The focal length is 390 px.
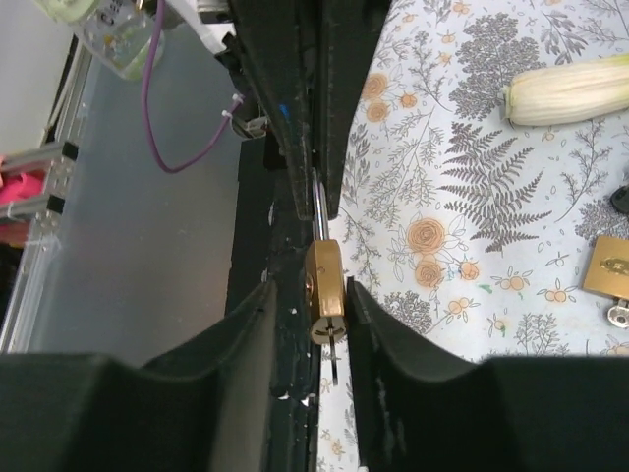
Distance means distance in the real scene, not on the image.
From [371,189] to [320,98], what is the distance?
329 millimetres

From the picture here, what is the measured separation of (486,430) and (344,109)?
0.114m

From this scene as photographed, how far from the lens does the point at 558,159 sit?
379mm

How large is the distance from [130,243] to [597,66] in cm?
61.9

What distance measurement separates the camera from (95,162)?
0.692m

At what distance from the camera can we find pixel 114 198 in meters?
0.641

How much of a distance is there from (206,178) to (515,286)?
42.6cm

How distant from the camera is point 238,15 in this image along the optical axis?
10.8cm

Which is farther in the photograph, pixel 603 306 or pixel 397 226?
pixel 397 226

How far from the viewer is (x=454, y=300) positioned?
0.379 metres

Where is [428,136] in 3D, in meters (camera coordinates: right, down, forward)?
(0.131, -0.120, 0.443)

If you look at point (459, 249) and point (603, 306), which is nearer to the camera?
point (603, 306)

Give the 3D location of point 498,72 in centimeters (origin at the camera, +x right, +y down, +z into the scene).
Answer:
(20.8, -19.0, 43.2)

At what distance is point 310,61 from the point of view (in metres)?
0.127

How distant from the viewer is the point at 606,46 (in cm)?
39.4

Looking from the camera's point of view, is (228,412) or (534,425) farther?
(228,412)

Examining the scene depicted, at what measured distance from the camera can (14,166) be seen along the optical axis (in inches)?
29.80
